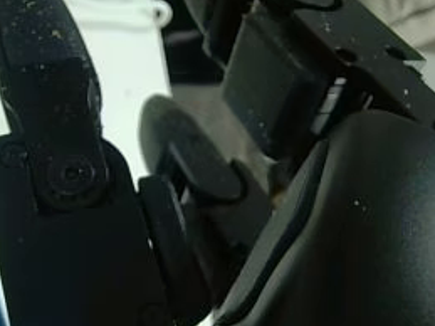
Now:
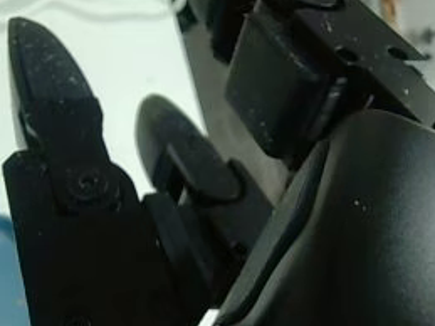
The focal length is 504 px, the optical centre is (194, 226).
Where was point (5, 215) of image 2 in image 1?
out of view
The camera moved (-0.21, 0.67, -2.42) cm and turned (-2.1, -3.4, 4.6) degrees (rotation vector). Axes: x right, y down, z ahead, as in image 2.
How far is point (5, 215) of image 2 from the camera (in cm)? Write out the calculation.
Match in image 1: out of view, so can't triangulate
Depth by eye ≈ 29.2 cm
